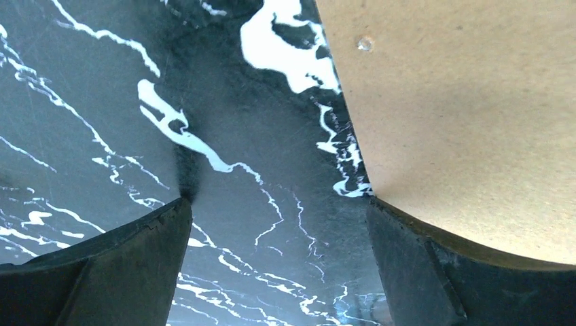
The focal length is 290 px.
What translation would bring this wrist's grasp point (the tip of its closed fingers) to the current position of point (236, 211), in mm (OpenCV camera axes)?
(-22, 6, 4)

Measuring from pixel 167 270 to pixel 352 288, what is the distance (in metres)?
0.171

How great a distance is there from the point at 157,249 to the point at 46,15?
80mm

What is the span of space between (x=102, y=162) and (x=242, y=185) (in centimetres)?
6.1

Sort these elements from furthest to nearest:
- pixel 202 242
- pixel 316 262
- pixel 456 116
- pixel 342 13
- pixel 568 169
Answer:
pixel 316 262 > pixel 202 242 > pixel 568 169 > pixel 456 116 > pixel 342 13

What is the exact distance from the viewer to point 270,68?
3.75 inches

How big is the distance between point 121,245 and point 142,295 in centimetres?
2.4

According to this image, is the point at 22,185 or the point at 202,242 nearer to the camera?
the point at 22,185

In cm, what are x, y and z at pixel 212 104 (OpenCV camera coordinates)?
(-2.5, -2.2, 10.5)

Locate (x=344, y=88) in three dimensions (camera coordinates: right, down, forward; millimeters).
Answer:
(21, -27, 101)

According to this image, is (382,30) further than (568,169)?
No

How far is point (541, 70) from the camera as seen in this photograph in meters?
0.094

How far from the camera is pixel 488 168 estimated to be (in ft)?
0.417

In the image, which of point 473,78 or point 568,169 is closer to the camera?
point 473,78

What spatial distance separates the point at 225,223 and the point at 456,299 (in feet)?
0.381

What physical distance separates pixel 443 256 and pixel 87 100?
124 mm

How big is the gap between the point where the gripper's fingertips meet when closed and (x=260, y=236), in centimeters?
3.5

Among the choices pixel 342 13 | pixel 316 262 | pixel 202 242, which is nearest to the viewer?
pixel 342 13

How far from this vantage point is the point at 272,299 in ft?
0.831

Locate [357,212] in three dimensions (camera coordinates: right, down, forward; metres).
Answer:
(0.040, 0.025, 0.158)

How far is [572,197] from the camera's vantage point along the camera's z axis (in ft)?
0.462

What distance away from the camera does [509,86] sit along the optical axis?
99mm

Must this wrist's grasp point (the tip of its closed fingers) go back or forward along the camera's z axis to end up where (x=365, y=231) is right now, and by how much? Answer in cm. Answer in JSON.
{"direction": "forward", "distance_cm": 2.4}

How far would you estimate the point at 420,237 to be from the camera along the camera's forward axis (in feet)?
0.300

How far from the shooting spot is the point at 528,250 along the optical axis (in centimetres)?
17.8

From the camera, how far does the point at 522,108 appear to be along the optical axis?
10.4 centimetres

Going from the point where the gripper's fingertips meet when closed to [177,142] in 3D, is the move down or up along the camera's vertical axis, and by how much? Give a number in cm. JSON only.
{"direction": "up", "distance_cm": 2.7}
